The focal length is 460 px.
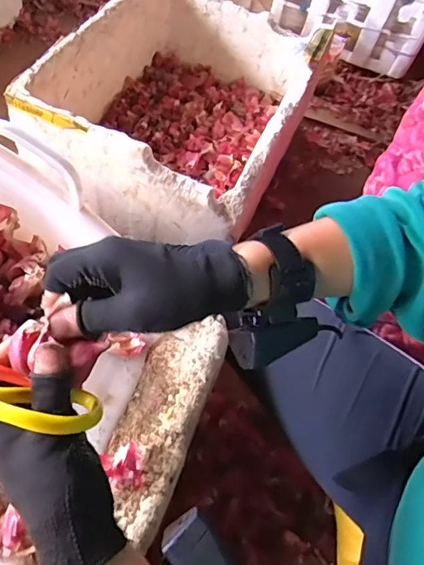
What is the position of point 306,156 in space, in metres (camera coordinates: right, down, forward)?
(0.223, -0.318, 1.139)

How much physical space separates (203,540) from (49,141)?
2.113 feet

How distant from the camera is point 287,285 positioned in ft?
1.103

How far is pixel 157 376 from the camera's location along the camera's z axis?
51.1 cm

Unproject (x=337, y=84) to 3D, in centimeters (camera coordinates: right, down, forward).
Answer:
(33.5, -55.4, 126.5)

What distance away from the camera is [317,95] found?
1.270 m

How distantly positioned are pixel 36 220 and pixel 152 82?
70.5cm

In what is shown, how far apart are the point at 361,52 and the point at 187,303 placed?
119.0 centimetres

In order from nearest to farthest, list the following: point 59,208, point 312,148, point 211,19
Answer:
point 59,208
point 211,19
point 312,148

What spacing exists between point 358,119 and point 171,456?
1031 millimetres

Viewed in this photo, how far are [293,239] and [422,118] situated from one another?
381mm

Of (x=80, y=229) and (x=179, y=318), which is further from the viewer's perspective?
(x=80, y=229)

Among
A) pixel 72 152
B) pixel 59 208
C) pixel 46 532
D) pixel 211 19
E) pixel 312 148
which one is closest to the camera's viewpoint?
pixel 46 532

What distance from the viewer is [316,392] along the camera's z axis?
56.7 centimetres

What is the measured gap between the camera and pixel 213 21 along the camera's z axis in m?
1.042

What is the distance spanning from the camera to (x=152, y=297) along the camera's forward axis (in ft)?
0.996

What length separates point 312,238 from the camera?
13.72 inches

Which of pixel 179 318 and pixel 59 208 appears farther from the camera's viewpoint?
pixel 59 208

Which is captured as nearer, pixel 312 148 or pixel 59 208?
pixel 59 208

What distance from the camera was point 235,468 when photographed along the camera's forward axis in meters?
0.708

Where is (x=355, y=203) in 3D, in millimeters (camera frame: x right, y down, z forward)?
(111, -66, 378)

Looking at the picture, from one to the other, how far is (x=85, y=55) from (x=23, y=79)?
187 mm

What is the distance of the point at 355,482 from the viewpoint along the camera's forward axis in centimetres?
49.9
